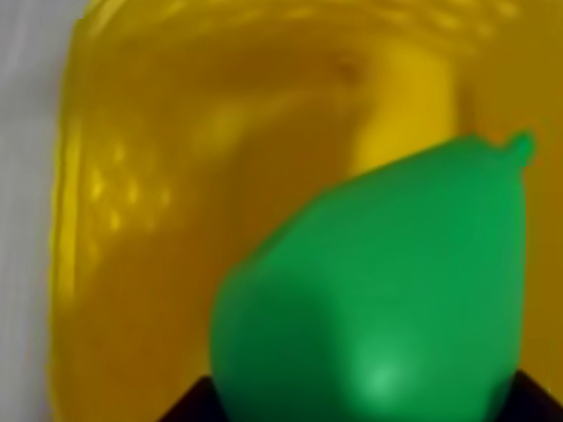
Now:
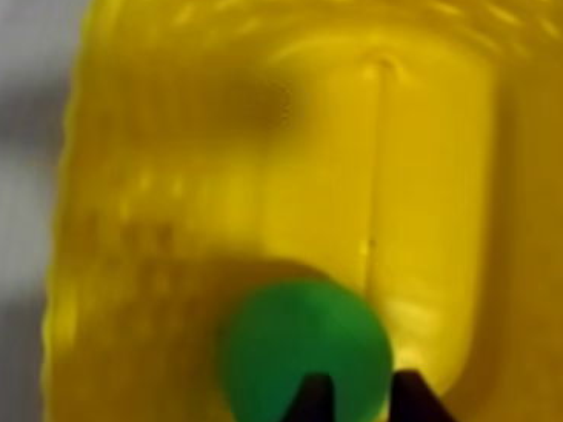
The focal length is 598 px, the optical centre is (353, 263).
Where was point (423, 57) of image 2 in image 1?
[386, 58]
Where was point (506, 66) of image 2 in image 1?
[461, 63]
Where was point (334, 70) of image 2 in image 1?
[303, 75]
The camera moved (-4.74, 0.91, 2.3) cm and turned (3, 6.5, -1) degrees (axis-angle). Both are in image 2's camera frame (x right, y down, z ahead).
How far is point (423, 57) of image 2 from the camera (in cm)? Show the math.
In image 1: (386, 58)
Lens distortion: too large to triangulate
Estimated depth: about 26.6 cm
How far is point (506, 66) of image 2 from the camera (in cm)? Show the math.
In image 1: (461, 63)
Lens distortion: too large to triangulate
Estimated depth: about 25.2 cm
